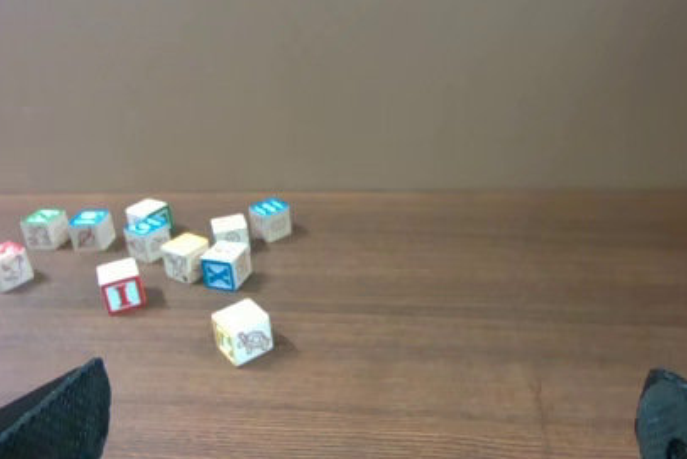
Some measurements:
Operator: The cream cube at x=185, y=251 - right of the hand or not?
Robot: No.
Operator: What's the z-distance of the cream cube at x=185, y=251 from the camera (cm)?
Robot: 46.7
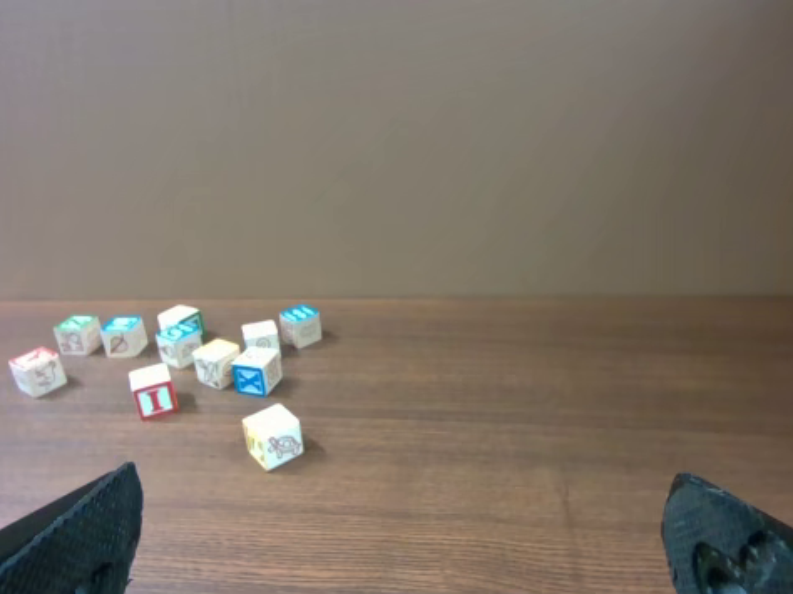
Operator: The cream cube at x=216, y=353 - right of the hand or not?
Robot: No.
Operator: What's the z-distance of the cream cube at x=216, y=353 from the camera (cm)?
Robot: 47.2
